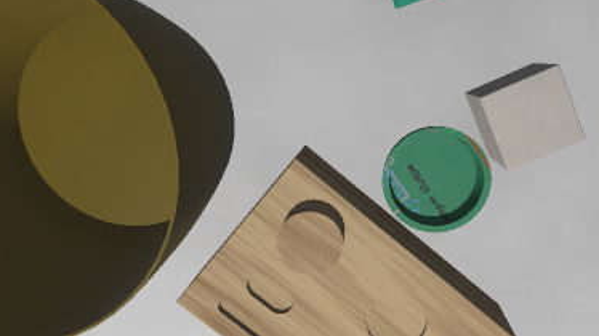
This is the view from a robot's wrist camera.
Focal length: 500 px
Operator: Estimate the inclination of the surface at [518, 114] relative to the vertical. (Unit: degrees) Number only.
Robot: 90
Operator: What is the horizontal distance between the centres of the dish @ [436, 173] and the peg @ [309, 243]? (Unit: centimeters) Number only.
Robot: 7.2
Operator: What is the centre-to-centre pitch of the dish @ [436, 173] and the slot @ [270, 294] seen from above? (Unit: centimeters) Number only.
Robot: 11.2
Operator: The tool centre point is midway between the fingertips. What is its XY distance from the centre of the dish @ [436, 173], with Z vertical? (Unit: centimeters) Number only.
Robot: 4.0
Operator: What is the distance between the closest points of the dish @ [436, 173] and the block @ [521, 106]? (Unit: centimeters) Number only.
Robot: 0.4
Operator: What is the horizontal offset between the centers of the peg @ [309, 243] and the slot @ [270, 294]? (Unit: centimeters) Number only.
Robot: 4.7
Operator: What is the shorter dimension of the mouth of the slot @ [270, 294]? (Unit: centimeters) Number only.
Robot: 1.5
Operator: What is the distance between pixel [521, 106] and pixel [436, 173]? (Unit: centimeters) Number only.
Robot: 6.9
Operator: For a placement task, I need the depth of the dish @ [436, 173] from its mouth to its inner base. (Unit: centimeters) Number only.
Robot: 1.5
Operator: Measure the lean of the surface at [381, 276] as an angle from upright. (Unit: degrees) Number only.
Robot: 90
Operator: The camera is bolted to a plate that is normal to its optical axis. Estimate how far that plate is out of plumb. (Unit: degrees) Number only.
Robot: 76
